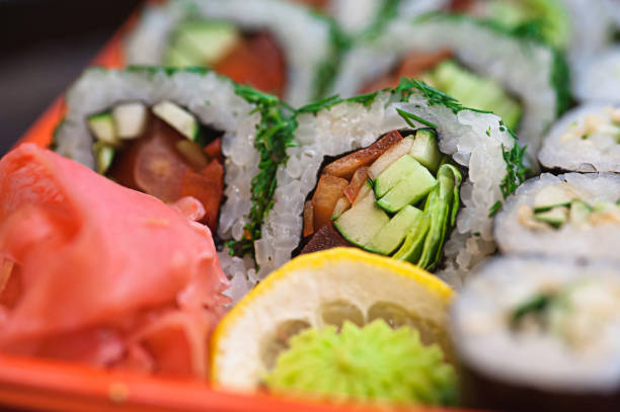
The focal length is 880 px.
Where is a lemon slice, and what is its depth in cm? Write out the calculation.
Pixel: (322, 307)
Edges: (213, 339), (438, 278)
Apparent size = √((438 − 213)² + (339 − 278)²) = 233 px
Actual size ≈ 3.6 cm
Distance from the camera = focal length × actual size / apparent size = 880 × 3.6 / 233 = 13.6 cm
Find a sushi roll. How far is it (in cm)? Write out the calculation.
Pixel: (392, 180)
Edges: (224, 263), (520, 160)
Apparent size = √((520 − 224)² + (263 − 160)²) = 313 px
Actual size ≈ 5.3 cm
Distance from the camera = focal length × actual size / apparent size = 880 × 5.3 / 313 = 14.9 cm
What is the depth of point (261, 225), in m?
0.162
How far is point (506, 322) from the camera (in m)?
0.116
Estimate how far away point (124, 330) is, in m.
0.130
